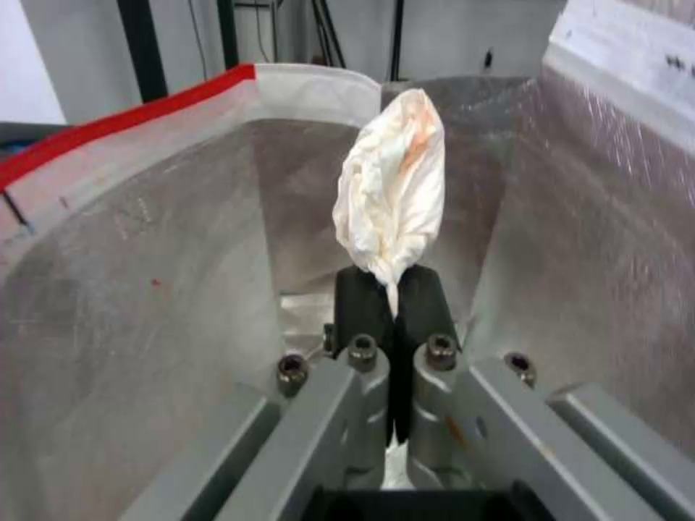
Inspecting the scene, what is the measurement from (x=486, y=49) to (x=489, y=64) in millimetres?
89

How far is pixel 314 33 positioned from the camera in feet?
8.418

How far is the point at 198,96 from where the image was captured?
211 millimetres

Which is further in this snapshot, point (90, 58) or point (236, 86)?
point (90, 58)

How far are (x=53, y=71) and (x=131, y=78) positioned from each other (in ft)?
0.643

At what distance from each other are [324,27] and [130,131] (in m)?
2.494

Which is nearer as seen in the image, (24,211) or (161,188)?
(24,211)

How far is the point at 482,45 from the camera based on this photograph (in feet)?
8.788

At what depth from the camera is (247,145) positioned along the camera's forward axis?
24.1 cm

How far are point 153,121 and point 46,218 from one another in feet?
0.210

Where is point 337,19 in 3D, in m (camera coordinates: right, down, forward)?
(-0.091, -1.325, 2.599)

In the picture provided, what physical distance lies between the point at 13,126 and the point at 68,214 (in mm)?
651

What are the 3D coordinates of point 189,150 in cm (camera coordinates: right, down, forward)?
(-9.9, -5.0, 21.7)

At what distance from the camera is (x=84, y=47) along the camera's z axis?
64.3cm

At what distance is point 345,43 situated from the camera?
105.24 inches

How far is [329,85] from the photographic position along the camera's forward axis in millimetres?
242

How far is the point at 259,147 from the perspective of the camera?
0.807ft

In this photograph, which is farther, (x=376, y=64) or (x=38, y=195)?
(x=376, y=64)

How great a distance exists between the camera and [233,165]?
240 millimetres

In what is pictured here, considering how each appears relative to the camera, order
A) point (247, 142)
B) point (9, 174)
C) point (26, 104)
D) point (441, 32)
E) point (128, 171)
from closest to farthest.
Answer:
point (9, 174), point (128, 171), point (247, 142), point (26, 104), point (441, 32)

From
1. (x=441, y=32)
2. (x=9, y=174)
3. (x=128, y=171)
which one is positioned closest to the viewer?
(x=9, y=174)

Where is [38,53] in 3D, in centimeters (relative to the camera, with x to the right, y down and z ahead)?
(-50.6, -24.8, 56.6)

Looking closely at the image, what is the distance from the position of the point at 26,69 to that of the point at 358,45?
2.394 meters
